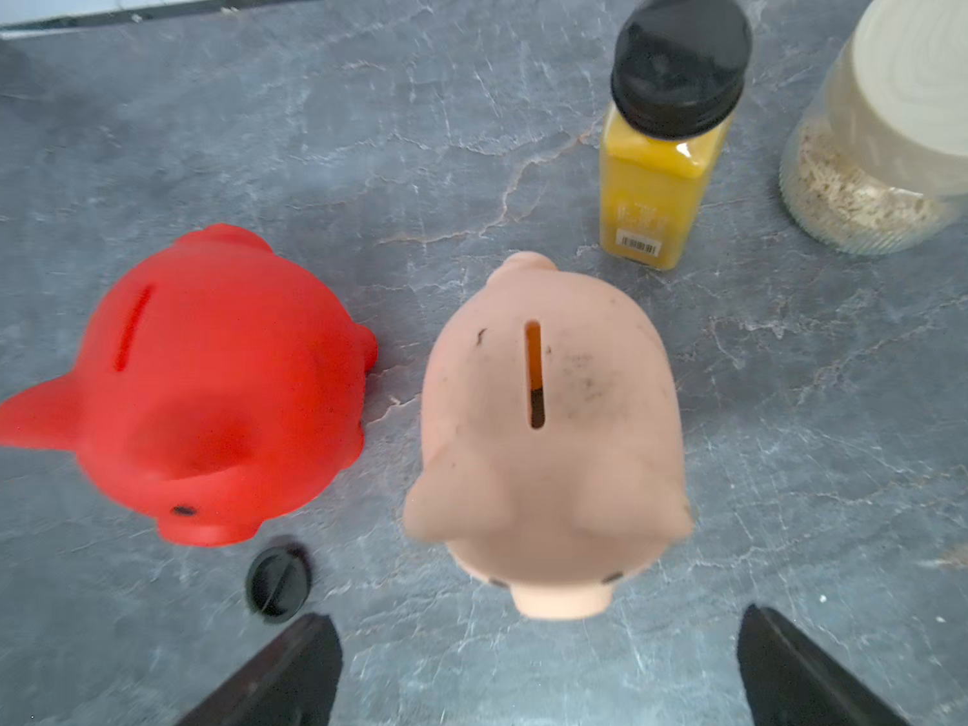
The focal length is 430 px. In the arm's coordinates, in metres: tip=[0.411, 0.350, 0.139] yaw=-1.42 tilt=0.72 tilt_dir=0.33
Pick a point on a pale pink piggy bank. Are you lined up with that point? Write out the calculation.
Pale pink piggy bank: at (545, 443)
Going straight down, the gripper lands at: (556, 604)
Error right in the image ≈ -0.002 m
Error up in the image ≈ 0.042 m
Image right, in the arm's axes = (cos(yaw), sin(yaw)) = (cos(-1.42), sin(-1.42)) = (0.150, -0.989)
Image up, in the arm's axes = (-sin(yaw), cos(yaw)) = (0.989, 0.150)
Move = error right × image right + error up × image up = -0.002 × (0.150, -0.989) + 0.042 × (0.989, 0.150) = (0.041, 0.008) m
Target = tip + move = (0.411, 0.350) + (0.041, 0.008) = (0.452, 0.358) m
Distance to move = √(0.041² + 0.008²) = 0.042 m
Lined up (within 0.02 m)? 0.042 ≥ 0.02, so no
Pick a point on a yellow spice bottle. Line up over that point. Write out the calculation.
Yellow spice bottle: at (659, 181)
Going straight down, the gripper lands at: (556, 604)
Error right in the image ≈ 0.038 m
Error up in the image ≈ 0.137 m
Image right, in the arm's axes = (cos(yaw), sin(yaw)) = (cos(-1.42), sin(-1.42)) = (0.150, -0.989)
Image up, in the arm's axes = (-sin(yaw), cos(yaw)) = (0.989, 0.150)
Move = error right × image right + error up × image up = 0.038 × (0.150, -0.989) + 0.137 × (0.989, 0.150) = (0.141, -0.017) m
Target = tip + move = (0.411, 0.350) + (0.141, -0.017) = (0.552, 0.333) m
Distance to move = √(0.141² + (-0.017)²) = 0.142 m
Lined up before the move (within 0.02 m)? 0.142 ≥ 0.02, so no
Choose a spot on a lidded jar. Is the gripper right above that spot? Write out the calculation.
Lidded jar: at (937, 134)
Going straight down, the gripper lands at: (556, 604)
Error right in the image ≈ 0.133 m
Error up in the image ≈ 0.144 m
Image right, in the arm's axes = (cos(yaw), sin(yaw)) = (cos(-1.42), sin(-1.42)) = (0.150, -0.989)
Image up, in the arm's axes = (-sin(yaw), cos(yaw)) = (0.989, 0.150)
Move = error right × image right + error up × image up = 0.133 × (0.150, -0.989) + 0.144 × (0.989, 0.150) = (0.162, -0.110) m
Target = tip + move = (0.411, 0.350) + (0.162, -0.110) = (0.573, 0.240) m
Distance to move = √(0.162² + (-0.110)²) = 0.196 m
Lined up (within 0.02 m)? 0.196 ≥ 0.02, so no
